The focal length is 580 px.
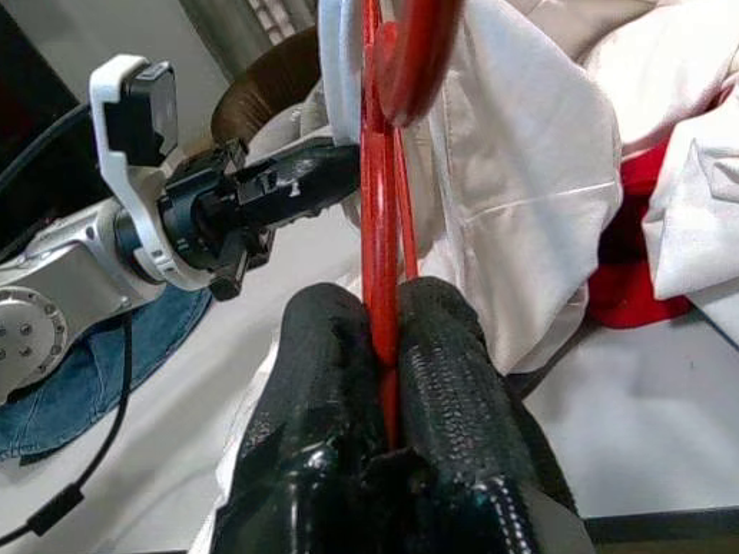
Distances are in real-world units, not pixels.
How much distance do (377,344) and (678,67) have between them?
29.3cm

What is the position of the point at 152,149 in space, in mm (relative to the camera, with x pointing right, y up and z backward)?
(-98, 58, -254)

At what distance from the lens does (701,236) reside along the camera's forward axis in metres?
0.223

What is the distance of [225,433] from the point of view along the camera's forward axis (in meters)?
0.357

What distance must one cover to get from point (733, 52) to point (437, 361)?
0.304 m

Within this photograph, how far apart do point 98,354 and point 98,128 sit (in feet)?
1.228

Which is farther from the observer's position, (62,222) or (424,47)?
(62,222)

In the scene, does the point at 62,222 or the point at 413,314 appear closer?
the point at 413,314

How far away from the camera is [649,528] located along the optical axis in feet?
0.666

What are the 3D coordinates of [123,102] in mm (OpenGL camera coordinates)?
(-105, 75, -239)

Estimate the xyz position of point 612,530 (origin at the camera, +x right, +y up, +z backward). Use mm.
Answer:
(84, -88, -209)

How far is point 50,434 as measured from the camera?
477 mm

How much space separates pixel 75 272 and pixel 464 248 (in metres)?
0.196

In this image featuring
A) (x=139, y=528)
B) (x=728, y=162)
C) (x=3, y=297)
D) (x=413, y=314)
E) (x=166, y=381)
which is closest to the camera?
(x=413, y=314)

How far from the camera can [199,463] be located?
346mm

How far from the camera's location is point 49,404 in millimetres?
521

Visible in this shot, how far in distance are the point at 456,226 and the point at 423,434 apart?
15.8 centimetres

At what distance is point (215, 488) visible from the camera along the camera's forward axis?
31.9 cm

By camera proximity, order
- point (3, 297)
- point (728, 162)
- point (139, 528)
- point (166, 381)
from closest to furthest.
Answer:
point (728, 162) → point (3, 297) → point (139, 528) → point (166, 381)

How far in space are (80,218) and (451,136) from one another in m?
0.204

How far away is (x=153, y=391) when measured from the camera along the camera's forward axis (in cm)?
45.9

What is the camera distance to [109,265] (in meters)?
0.289
